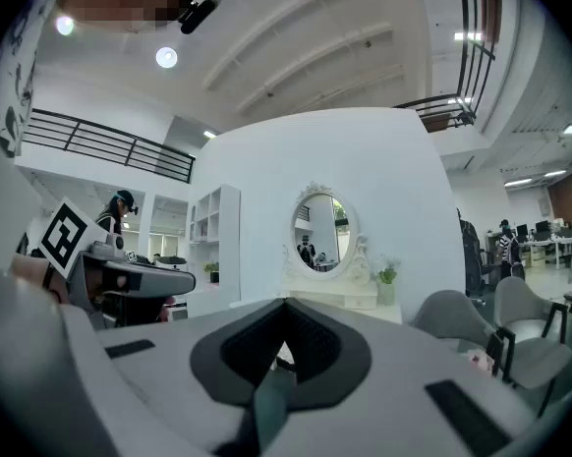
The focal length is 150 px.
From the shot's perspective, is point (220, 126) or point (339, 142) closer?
point (339, 142)

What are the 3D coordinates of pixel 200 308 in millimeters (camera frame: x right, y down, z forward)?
(-782, 735, 1163)

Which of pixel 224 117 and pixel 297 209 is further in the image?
pixel 224 117

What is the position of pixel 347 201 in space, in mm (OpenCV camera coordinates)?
(397, -170, 912)

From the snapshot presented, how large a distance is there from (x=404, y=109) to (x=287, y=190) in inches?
44.60

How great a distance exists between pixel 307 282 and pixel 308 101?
4.316m

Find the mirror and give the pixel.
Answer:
(321, 230)

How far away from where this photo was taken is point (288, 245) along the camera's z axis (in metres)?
1.151

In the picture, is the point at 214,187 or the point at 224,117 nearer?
the point at 214,187

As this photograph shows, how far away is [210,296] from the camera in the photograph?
1.261 metres

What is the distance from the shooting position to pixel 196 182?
2.642 meters

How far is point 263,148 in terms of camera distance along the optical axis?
1507 mm

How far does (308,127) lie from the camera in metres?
1.186

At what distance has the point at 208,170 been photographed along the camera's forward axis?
7.650ft

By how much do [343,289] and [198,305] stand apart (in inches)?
48.62

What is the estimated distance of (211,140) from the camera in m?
2.529

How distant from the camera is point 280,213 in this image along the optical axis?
125.9 cm

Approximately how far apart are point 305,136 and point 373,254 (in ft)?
3.644
